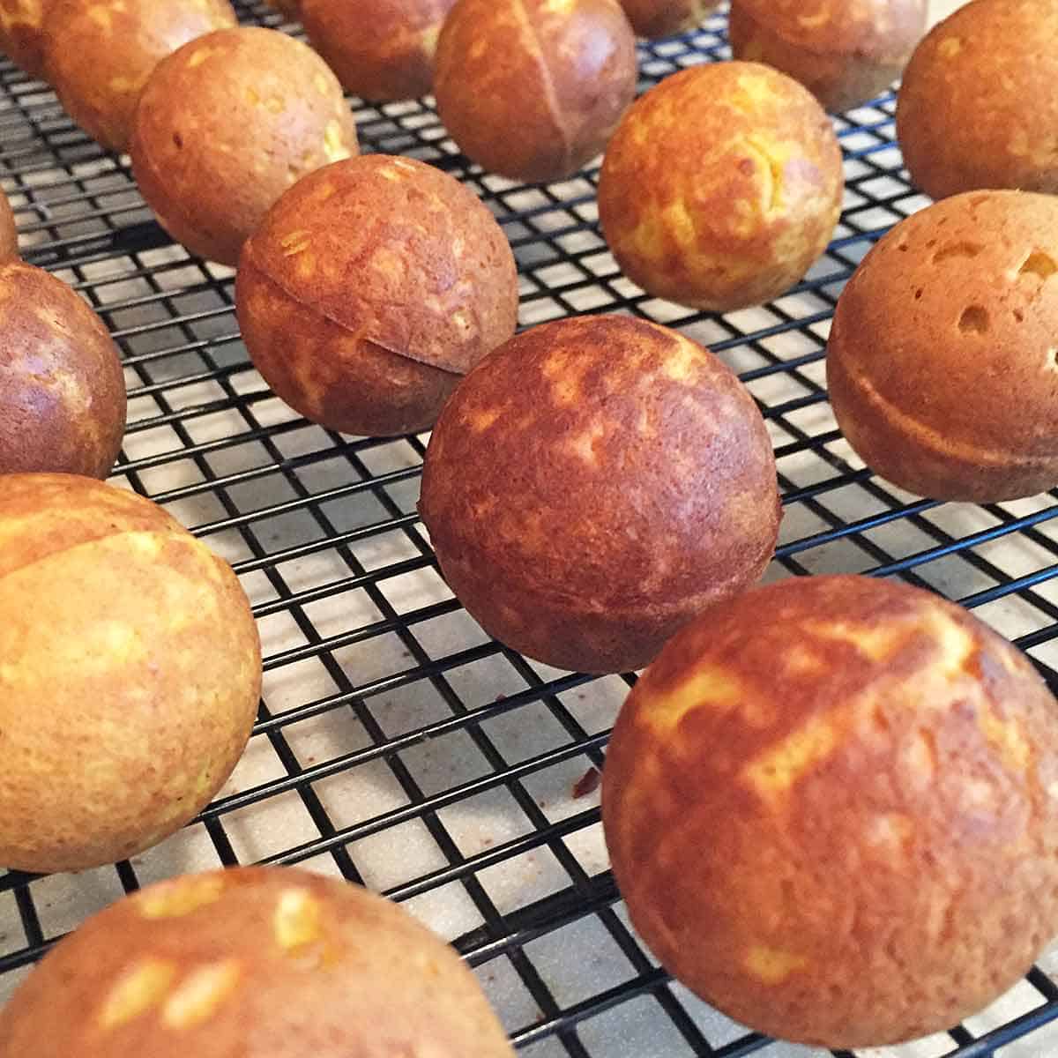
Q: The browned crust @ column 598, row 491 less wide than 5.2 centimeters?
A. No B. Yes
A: B
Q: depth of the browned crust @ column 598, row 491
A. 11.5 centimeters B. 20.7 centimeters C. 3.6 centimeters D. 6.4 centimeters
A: B
